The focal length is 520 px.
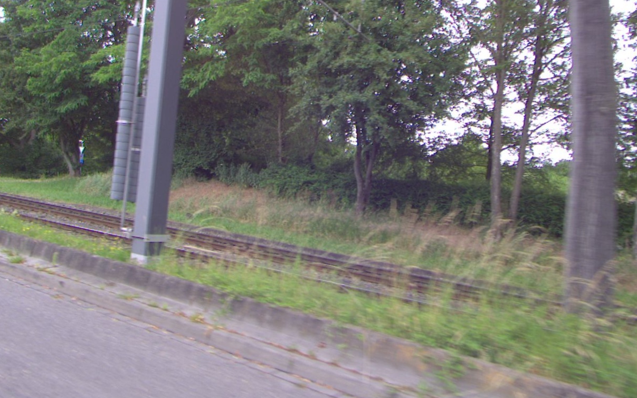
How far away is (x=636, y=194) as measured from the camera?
49.5 ft

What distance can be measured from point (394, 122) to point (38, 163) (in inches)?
1763

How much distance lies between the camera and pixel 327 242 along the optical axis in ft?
54.2

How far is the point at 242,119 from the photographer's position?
27946mm

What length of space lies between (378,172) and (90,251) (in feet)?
51.9

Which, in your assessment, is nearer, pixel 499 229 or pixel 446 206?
pixel 499 229

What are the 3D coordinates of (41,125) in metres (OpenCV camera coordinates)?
(-14.63, -3.73, 27.93)

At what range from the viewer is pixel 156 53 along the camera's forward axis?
308 inches

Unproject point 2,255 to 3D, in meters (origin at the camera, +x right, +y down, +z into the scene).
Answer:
(-4.61, 0.79, 7.71)

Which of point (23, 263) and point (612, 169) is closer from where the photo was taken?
point (612, 169)

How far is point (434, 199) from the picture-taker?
19.2 m

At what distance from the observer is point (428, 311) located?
30.9 feet

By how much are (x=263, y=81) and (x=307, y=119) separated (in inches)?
166

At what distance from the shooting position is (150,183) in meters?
7.75

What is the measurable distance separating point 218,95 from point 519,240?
47.9ft

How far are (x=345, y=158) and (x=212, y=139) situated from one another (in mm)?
6793

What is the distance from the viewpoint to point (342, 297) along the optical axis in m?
9.73

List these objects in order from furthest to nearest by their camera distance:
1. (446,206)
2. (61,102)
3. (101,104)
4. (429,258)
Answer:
(101,104)
(61,102)
(446,206)
(429,258)

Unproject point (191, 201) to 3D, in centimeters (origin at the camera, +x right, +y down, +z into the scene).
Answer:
(-494, 9, 2037)

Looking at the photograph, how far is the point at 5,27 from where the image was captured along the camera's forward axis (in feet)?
97.0

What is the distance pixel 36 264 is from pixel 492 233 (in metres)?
13.5

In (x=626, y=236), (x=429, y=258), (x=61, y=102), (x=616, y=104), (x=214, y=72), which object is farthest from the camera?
(x=61, y=102)
